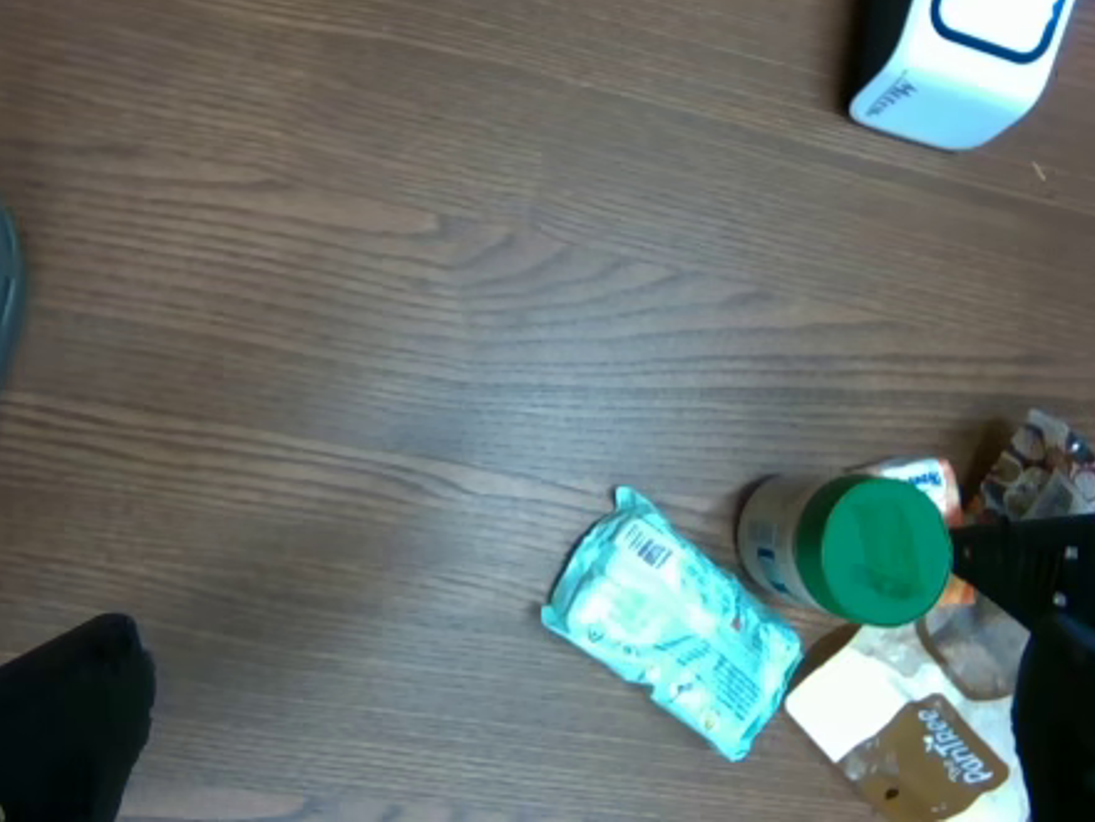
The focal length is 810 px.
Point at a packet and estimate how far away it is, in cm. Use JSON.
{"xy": [649, 607], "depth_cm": 39.0}
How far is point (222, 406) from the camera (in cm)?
38.2
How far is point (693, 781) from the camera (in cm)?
41.0
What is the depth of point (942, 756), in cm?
41.5
